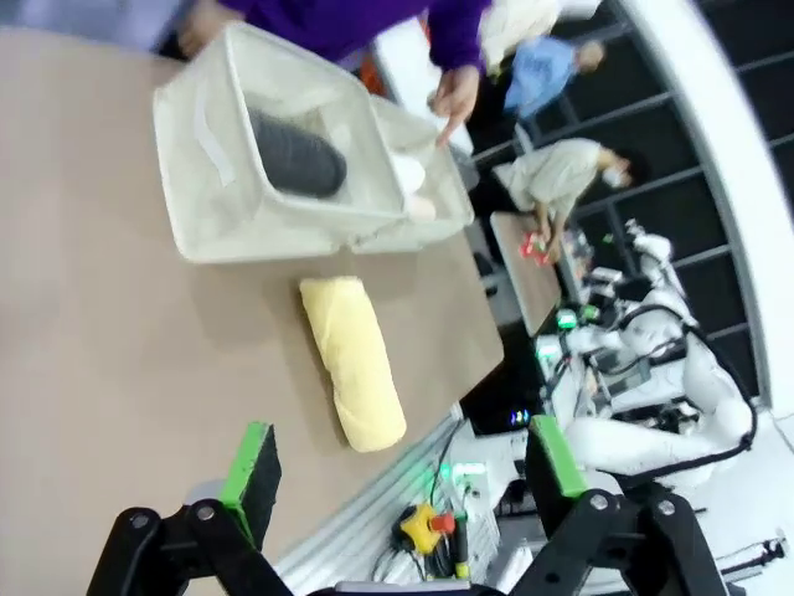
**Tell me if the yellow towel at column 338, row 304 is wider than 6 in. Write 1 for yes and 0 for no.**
0

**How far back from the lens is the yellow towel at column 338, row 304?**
Its depth is about 53 cm.

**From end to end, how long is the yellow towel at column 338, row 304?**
Probably 21 cm.

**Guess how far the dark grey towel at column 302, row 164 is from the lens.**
Approximately 51 cm.

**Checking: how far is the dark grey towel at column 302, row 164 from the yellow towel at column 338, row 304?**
approx 17 cm

